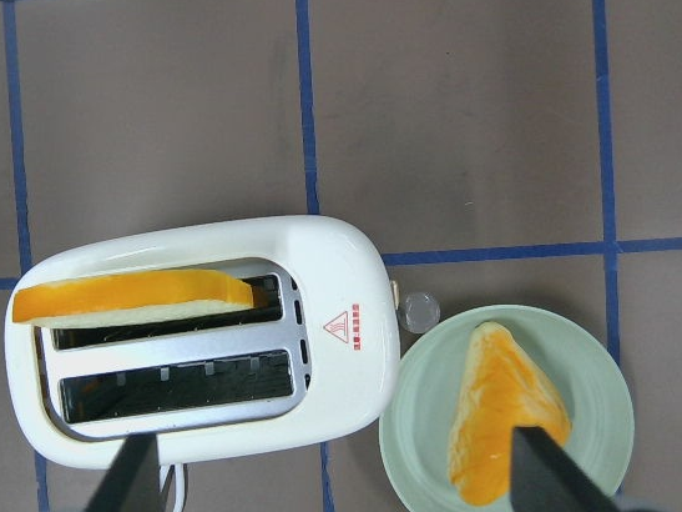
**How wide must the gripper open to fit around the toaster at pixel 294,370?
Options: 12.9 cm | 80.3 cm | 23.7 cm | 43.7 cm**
12.9 cm

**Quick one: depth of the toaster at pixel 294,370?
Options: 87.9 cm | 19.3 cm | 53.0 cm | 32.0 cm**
32.0 cm

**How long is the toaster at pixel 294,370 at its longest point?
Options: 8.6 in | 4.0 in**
8.6 in

